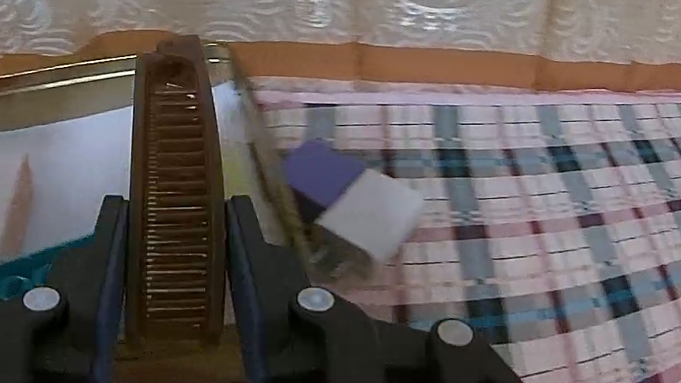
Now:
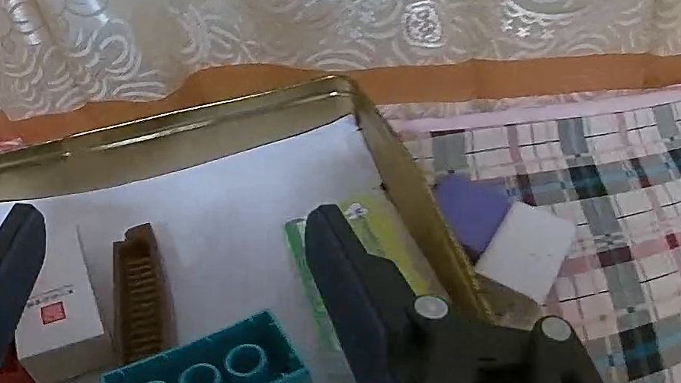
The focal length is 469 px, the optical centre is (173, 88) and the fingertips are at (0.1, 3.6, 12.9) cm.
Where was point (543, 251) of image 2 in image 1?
[391, 215]
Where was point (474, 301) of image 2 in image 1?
[306, 249]
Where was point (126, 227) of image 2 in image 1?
[22, 165]
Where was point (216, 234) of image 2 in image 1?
[100, 178]
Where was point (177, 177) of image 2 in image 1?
[70, 125]
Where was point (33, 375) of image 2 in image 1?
out of view
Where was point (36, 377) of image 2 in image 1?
out of view
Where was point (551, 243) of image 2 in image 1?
[402, 210]
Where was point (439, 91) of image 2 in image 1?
[321, 68]
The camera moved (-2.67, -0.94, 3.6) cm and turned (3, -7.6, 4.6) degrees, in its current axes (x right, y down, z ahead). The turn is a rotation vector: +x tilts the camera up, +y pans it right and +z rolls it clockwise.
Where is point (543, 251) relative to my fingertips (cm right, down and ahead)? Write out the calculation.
Same point in image 1: (391, 215)
Lens distortion: too large to triangulate
Depth by eye ~ 14.1 cm
Right of the camera ~ 15.4 cm
Down from the camera ~ 6.8 cm
Offset = (right, down, depth) - fingertips = (15.4, 6.8, 14.1) - (0.1, 3.6, 12.9) = (15.3, 3.2, 1.2) cm
Between the fingers? no
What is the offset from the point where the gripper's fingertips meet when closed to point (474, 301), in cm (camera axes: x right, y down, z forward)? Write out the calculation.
Same point in image 1: (306, 249)
Lens distortion: too large to triangulate
Depth by eye ~ 12.1 cm
Right of the camera ~ 10.1 cm
Down from the camera ~ 7.2 cm
Offset = (right, down, depth) - fingertips = (10.1, 7.2, 12.1) - (0.1, 3.6, 12.9) = (10.0, 3.6, -0.8) cm
Between the fingers? no
